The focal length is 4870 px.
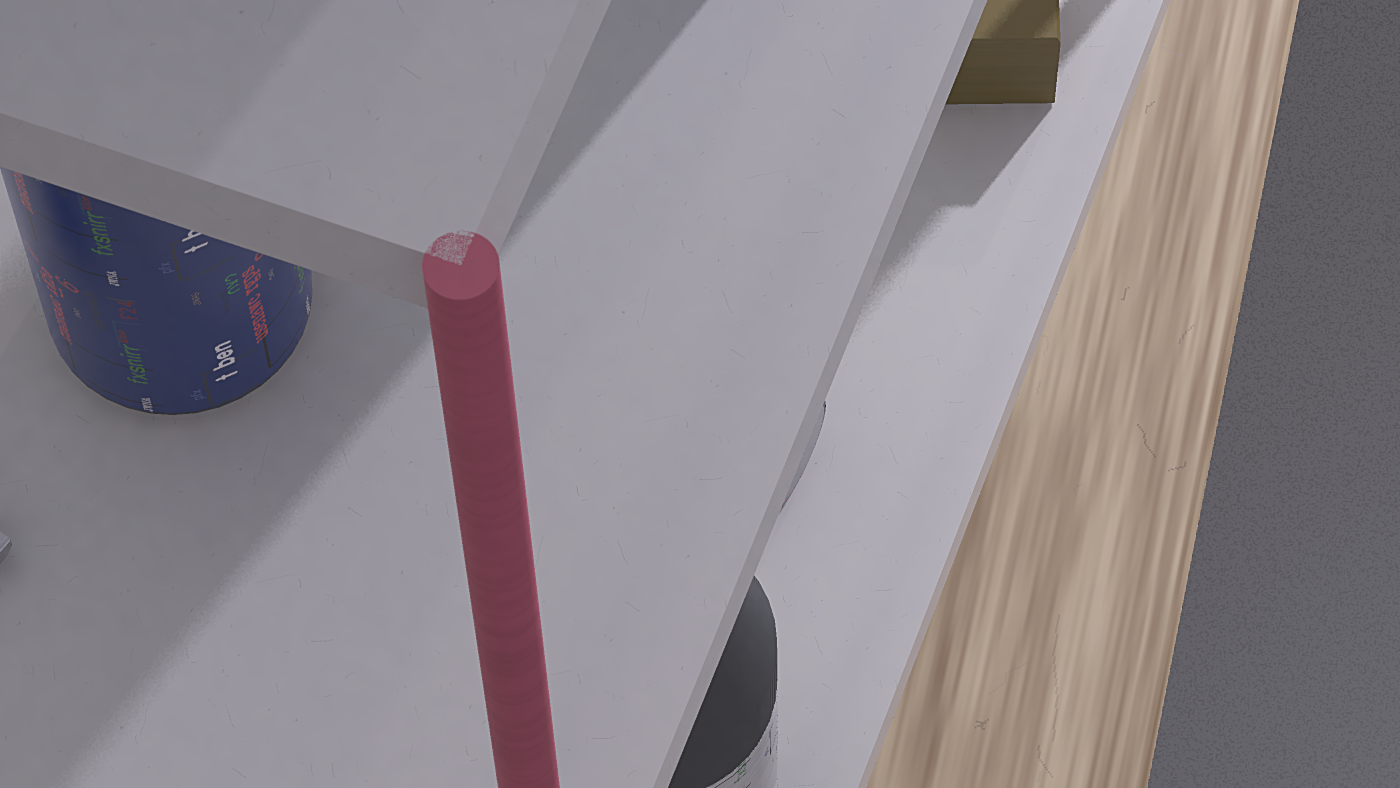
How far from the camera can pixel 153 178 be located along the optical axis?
2.110ft

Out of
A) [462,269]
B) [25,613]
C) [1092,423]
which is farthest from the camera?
[1092,423]

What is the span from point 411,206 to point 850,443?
66.2 centimetres

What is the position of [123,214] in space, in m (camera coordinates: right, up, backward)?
(-0.104, 0.032, -0.881)

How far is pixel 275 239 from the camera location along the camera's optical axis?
64.6 centimetres

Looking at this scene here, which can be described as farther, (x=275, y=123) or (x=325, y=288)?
(x=325, y=288)

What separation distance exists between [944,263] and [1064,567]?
9.0cm

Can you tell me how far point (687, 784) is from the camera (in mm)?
1120

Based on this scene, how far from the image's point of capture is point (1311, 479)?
2.284 m

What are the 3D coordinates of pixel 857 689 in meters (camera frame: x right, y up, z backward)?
(0.041, -0.077, -1.261)

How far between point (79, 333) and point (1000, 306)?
16.70 inches

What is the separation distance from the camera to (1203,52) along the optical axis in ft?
4.466

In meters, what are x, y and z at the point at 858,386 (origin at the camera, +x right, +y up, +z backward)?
(0.042, 0.002, -1.299)

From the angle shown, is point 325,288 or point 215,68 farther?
point 325,288

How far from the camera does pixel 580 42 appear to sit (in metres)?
0.658

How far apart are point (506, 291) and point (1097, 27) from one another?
41.1 centimetres

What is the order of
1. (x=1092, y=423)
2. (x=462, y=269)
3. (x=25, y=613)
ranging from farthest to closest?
1. (x=1092, y=423)
2. (x=25, y=613)
3. (x=462, y=269)

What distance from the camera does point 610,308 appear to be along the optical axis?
970 mm

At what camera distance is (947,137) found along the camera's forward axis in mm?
1332

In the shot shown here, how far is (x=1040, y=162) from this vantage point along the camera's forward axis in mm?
1328

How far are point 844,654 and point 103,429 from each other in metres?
0.348

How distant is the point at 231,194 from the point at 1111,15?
2.410ft
